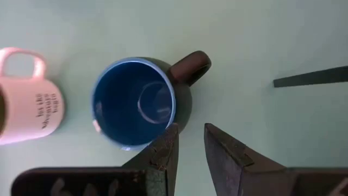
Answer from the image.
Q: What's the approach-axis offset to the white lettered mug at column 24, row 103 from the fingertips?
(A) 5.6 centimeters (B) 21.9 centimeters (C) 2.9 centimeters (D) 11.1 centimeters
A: (D)
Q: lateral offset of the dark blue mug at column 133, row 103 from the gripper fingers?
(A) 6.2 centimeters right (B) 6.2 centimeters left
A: (B)
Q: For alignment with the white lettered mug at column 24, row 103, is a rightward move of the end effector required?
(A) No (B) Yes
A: (A)
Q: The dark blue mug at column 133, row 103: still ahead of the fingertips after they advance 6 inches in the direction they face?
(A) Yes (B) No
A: (B)
